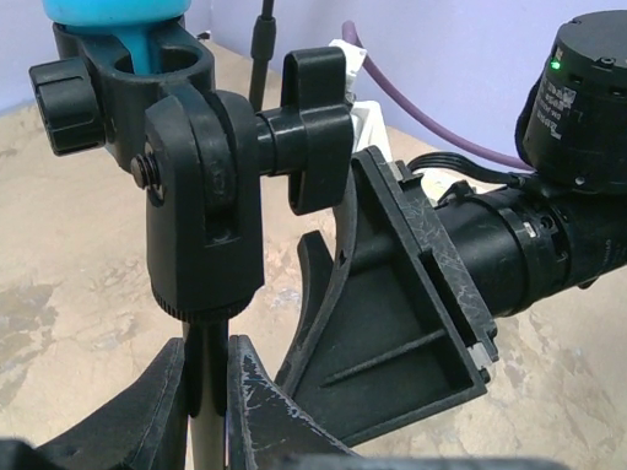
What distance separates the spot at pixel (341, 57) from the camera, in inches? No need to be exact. 3in
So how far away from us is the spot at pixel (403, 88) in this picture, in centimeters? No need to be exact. 74cm
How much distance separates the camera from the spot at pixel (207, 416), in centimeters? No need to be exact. 12cm
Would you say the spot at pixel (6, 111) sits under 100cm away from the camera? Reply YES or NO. YES
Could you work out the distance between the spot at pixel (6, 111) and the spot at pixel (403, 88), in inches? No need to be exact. 20in
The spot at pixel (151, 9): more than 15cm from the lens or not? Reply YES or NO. NO
